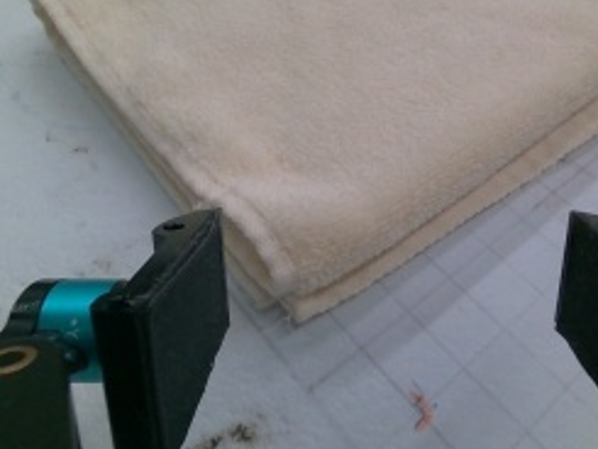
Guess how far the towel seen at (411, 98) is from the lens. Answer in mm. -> Looks like 189 mm.
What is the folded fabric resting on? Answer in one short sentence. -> The folded fabric is on a pale surface marked with grid lines.
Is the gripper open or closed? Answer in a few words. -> It is open.
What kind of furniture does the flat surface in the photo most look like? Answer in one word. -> Table
